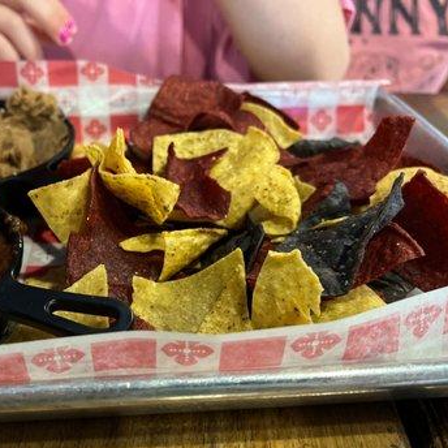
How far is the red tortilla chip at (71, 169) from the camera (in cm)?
31.4
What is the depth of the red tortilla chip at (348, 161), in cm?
30.2
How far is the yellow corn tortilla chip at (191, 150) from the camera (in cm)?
32.8
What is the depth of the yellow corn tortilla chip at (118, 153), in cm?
27.6
